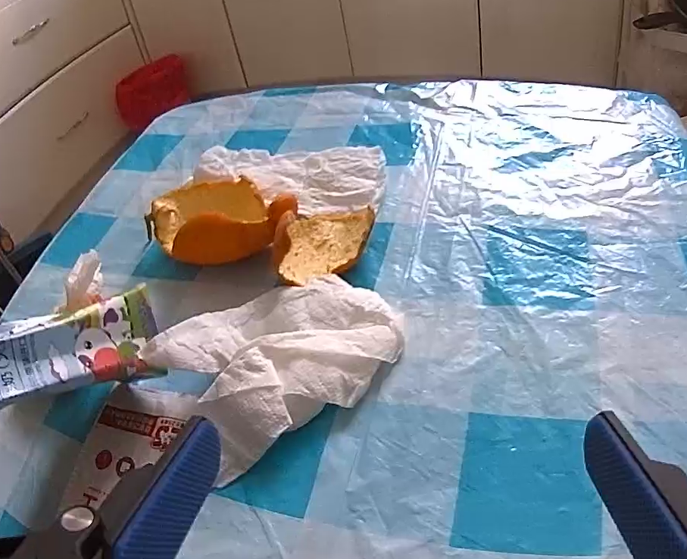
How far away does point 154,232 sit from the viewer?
0.311 meters

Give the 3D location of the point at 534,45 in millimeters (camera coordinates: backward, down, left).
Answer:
(-1017, -607, -471)

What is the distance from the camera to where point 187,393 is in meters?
0.212

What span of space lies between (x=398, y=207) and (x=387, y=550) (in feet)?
0.622

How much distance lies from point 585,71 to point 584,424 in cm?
117.0

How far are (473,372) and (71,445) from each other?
0.204 metres

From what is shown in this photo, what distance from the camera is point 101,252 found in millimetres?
311

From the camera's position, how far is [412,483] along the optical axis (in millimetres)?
161

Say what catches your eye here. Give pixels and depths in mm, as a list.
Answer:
- crumpled white paper towel [296,361]: 189 mm

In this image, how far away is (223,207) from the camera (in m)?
0.286

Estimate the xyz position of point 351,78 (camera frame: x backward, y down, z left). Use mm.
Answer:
(-1278, -587, -10)

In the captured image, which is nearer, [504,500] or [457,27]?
[504,500]

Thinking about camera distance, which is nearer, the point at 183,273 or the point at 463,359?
the point at 463,359

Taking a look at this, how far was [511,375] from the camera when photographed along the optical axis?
0.599 ft

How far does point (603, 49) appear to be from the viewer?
94.4cm

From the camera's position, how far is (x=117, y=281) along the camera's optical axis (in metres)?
0.285

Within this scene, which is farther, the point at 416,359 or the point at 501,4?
the point at 501,4

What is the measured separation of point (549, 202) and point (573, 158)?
0.052 metres
